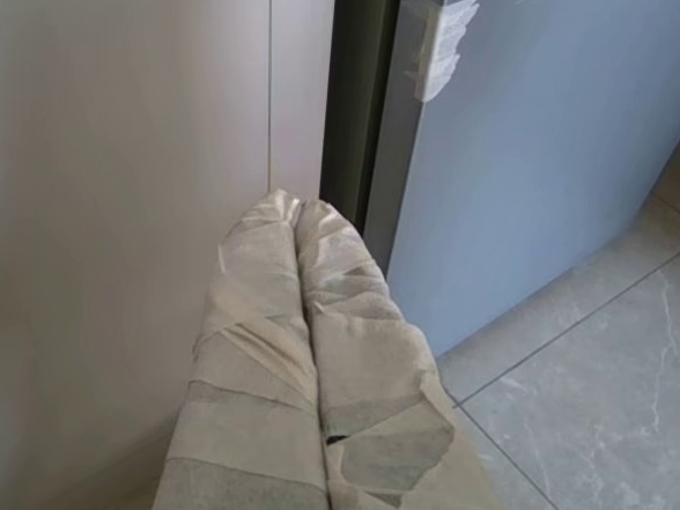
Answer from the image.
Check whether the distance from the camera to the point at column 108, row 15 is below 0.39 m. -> No.
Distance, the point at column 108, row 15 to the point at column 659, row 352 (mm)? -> ~1062 mm
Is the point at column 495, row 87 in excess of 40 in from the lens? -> No.
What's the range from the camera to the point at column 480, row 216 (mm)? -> The depth is 927 mm.
